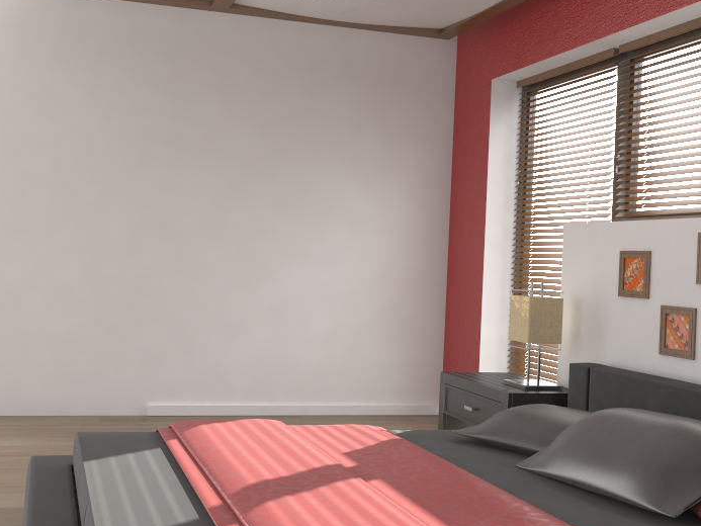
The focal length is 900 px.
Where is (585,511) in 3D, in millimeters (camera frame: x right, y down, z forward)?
(644, 683, 2526)

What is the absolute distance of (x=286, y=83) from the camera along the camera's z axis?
5527mm

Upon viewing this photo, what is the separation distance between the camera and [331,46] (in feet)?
18.4

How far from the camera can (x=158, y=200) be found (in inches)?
208

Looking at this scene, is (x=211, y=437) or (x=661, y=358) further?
(x=661, y=358)

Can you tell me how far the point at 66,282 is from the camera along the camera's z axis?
5115mm

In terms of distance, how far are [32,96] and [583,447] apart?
3695 mm

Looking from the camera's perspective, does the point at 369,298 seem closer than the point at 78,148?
No

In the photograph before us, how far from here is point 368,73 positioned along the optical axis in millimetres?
5704

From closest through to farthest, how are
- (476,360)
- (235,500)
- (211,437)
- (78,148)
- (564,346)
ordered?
(235,500) → (211,437) → (564,346) → (78,148) → (476,360)

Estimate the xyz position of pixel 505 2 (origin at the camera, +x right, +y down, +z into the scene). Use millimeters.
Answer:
(809, -1366, 4733)

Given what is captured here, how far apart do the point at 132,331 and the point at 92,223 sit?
2.22 ft

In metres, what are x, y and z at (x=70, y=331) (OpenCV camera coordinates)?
(-1.62, 0.40, 5.12)

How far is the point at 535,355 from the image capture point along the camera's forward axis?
17.0ft

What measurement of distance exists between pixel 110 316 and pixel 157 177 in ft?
2.84

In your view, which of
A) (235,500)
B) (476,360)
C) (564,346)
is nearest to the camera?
(235,500)

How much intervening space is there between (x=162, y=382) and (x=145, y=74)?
72.4 inches

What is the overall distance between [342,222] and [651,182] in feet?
6.60

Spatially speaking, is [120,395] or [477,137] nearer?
[120,395]

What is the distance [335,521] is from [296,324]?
3.49 meters

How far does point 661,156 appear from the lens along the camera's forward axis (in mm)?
4318

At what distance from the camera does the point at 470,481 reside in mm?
2605

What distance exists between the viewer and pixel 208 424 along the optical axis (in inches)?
125
